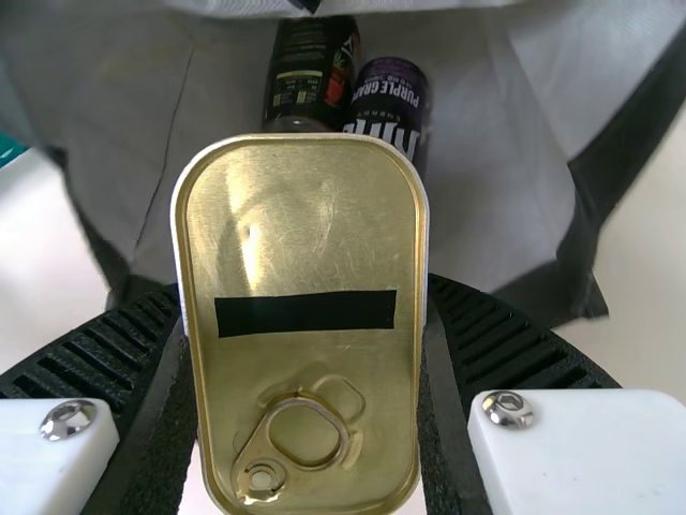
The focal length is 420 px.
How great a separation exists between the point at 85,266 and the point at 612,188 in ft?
1.222

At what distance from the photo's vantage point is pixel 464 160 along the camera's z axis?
31.8cm

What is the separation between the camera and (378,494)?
0.100m

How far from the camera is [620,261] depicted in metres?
0.269

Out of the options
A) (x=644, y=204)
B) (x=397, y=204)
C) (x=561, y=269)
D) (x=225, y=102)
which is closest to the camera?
(x=397, y=204)

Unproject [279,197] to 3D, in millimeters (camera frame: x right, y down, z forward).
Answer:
(-14, -13, 91)

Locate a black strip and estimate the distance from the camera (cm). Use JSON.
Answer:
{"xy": [304, 312], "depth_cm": 9.5}

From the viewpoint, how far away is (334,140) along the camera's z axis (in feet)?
0.296

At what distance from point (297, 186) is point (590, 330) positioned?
0.778ft

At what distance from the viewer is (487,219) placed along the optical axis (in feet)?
0.950

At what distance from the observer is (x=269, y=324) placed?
0.310 feet

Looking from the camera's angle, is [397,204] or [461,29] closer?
[397,204]

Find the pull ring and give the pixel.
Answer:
(292,436)

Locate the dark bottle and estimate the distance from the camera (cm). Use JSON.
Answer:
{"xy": [311, 70], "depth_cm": 30.0}

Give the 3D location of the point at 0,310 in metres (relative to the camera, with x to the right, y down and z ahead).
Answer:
(-0.286, 0.045, 0.347)

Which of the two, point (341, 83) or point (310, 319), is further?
point (341, 83)

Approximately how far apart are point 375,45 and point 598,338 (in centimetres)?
28.3

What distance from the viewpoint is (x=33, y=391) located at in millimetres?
72

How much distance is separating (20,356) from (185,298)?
326mm

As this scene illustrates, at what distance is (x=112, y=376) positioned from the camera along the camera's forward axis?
0.078 meters
